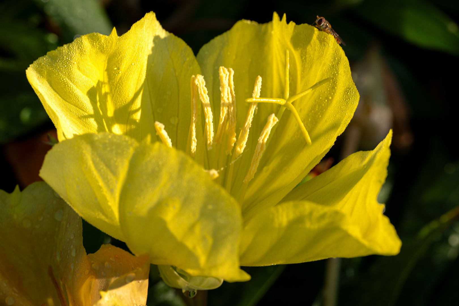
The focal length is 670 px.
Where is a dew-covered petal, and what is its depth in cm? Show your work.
Pixel: (150, 201)
Opposite edges: (53, 148), (248, 276)
Span in the image = √((248 − 53)² + (276 − 148)²) = 233 px
Physical span ≈ 2.6 cm
Distance = focal length × physical span ÷ span in the image = 670 × 2.6 ÷ 233 = 7.5 cm
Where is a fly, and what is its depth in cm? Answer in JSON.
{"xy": [327, 29], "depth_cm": 10.1}
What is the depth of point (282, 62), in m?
0.102
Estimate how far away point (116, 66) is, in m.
0.094
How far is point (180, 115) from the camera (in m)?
0.103
